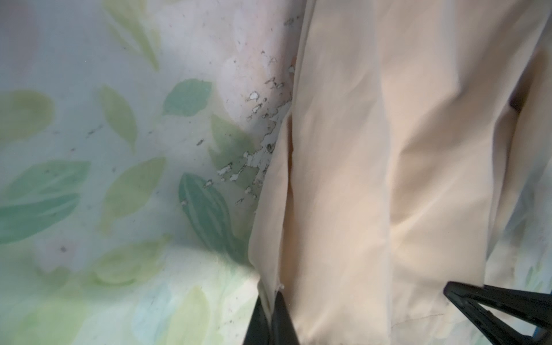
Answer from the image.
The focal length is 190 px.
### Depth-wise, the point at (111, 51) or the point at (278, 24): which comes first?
point at (111, 51)

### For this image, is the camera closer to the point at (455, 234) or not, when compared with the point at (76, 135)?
no

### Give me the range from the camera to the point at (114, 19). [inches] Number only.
3.3

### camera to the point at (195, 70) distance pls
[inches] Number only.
4.0

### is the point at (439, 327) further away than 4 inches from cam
yes

